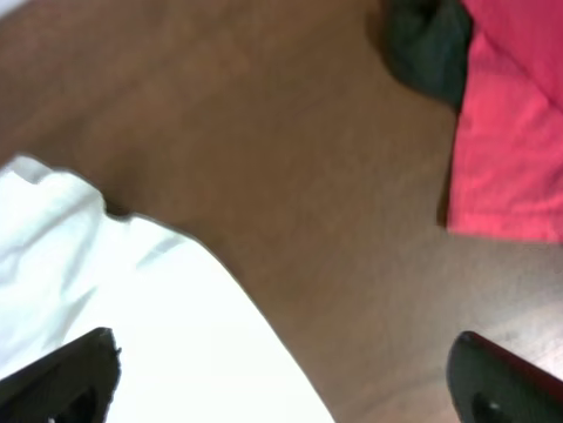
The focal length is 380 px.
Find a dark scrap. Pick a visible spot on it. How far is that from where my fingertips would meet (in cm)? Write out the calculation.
Where the fingertips would meet: at (281, 350), depth ~ 9.5 cm
Dark scrap: at (427, 48), depth ~ 26.8 cm
Ahead = object depth - fingertip depth = 26.8 - 9.5 = 17.3 cm
Right of the fingertips ~ 10.3 cm
Down from the fingertips ~ -14.9 cm
Straight-line distance = sqrt(ahead**2 + right**2 + down**2) = sqrt(17.3**2 + 10.3**2 + (-14.9)**2) = 25.0 cm
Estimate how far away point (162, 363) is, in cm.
28.1
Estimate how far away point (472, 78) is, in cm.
27.3
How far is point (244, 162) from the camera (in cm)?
28.8
